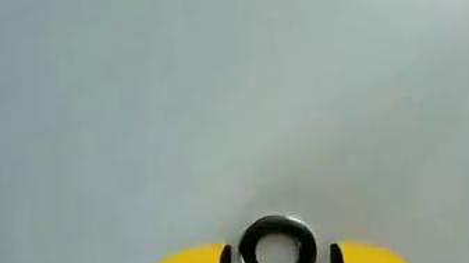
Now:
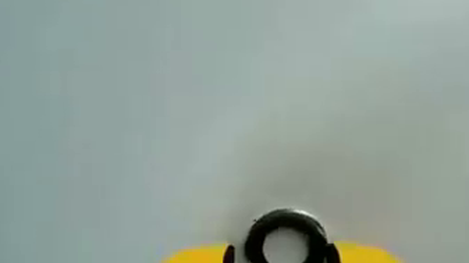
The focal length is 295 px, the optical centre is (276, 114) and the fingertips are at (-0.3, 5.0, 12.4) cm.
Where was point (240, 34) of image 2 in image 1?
[232, 51]
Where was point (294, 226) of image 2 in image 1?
[285, 231]
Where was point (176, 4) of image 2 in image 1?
[172, 24]
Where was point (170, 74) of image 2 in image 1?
[167, 91]
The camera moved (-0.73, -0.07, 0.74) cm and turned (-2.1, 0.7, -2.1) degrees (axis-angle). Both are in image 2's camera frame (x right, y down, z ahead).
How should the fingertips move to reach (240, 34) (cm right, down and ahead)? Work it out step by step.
In image 1: (232, 51)
Lens distortion: too large to triangulate
Depth ≈ 13.9 cm
Right of the camera ≈ -1.8 cm
Down from the camera ≈ -3.9 cm
From the fingertips = (right, down, depth) - fingertips = (-1.8, -3.9, 13.9) - (-0.3, 5.0, 12.4) = (-1.5, -8.9, 1.5) cm
Between the fingers? no
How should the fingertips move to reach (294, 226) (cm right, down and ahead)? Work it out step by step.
In image 1: (285, 231)
Lens distortion: small
Without the rotation = (285, 231) rotated by (2.1, -0.7, 2.1) degrees = (277, 219)
Parallax in x = 277 - 294 = -17 px
Pixels from centre = 277 - 276 = 1 px
Depth = (focal length · move right - pixels from centre · move ahead) / parallax = (295 · (-0.73) - 1 · 0.74) / (-17) = (-215.35 - 0.74) / (-17) = -216.09 / (-17) = 12.7 cm
Right of the camera ≈ 0.8 cm
Down from the camera ≈ 5.0 cm
From the fingertips = (right, down, depth) - fingertips = (0.8, 5.0, 12.7) - (-0.3, 5.0, 12.4) = (1.1, 0.0, 0.3) cm
Between the fingers? yes
